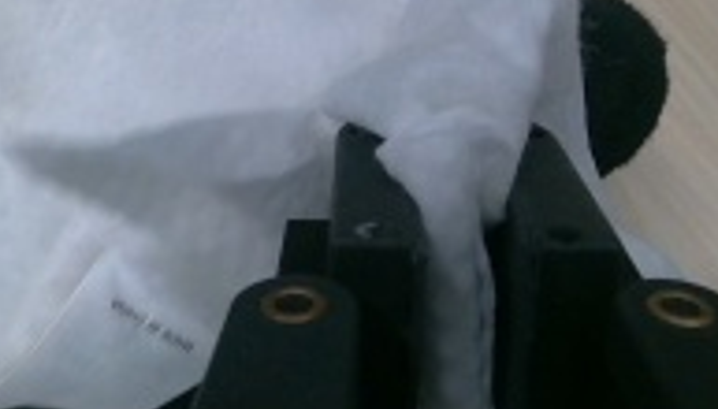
> what depth is the white wipe at x=481, y=20 at
Answer in mm. Number only.
99
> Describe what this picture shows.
A pair of black gripper jaws pinches a fold of white fabric that has a small printed tag, with a dark rounded object and a pale wood-look surface visible at the upper right.
> Find the real distance, not the image one, between the surface at x=143, y=158 and the surface at x=563, y=343. Answer in mm. Number only.
54
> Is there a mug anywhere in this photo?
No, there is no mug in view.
> Checking: how far is the white wipe at x=481, y=20 from the surface at x=83, y=273? Answer in mm. Number only.
57
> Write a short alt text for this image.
Black gripper holding a bunched fold of white cloth.
